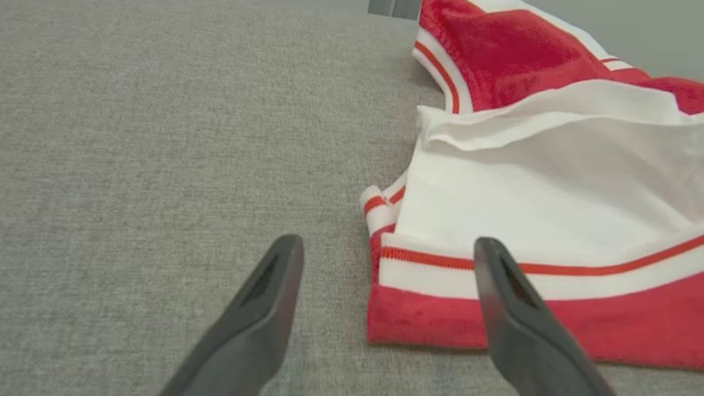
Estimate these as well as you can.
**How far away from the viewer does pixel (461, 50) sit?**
around 234 mm

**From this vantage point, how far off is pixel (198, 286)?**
around 139 mm

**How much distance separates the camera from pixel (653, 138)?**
around 160 mm

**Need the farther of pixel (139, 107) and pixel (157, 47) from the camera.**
pixel (157, 47)

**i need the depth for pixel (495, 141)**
around 171 mm

